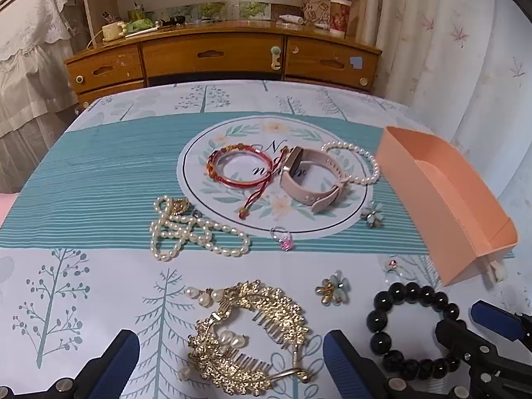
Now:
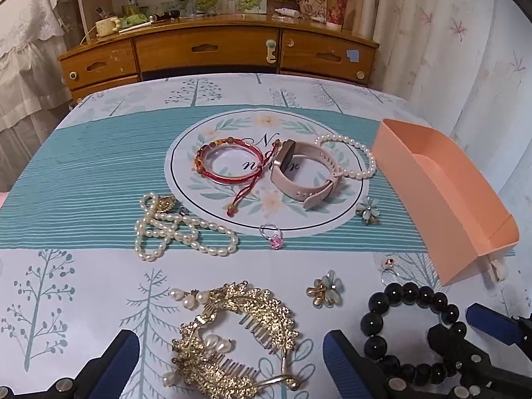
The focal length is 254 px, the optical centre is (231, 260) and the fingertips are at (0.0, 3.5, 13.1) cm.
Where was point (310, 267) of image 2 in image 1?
[318, 267]
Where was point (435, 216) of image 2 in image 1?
[436, 219]
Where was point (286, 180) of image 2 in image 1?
[295, 185]
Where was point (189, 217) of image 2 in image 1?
[203, 219]
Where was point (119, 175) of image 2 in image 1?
[131, 178]
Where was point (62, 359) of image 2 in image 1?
[75, 356]
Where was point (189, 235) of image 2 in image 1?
[203, 237]
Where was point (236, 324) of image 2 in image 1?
[249, 320]
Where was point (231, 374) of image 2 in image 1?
[245, 368]
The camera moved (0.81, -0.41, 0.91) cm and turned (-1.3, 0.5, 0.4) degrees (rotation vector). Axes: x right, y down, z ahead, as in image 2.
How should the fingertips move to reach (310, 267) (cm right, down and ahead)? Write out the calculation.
In image 1: (318, 267)
Lens distortion: small
Without the rotation = (318, 267) rotated by (1.3, -0.5, -0.4) degrees = (316, 261)
Disparity in x = 316 - 310 = 6 px, too small to triangulate
Depth by eye: about 18.3 cm
Right of the camera = (x - centre x) * depth / focal length = (310 - 231) * 18.3 / 254 = 5.7 cm
Down from the camera = (y - centre y) * depth / focal length = (267 - 260) * 18.3 / 254 = 0.5 cm
From the fingertips = (right, down, depth) - fingertips = (5.7, 0.5, 18.3) - (0.0, 3.5, 13.1) = (5.7, -3.0, 5.2) cm
If I closed now, would that point be between the fingertips? no
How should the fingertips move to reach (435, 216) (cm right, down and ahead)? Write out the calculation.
In image 1: (436, 219)
Lens distortion: too large to triangulate
Depth by eye: about 16.9 cm
Right of the camera: about 18.2 cm
Down from the camera: about -3.9 cm
From the fingertips = (right, down, depth) - fingertips = (18.2, -3.9, 16.9) - (0.0, 3.5, 13.1) = (18.2, -7.4, 3.8) cm
If I closed now, would that point be between the fingertips? no
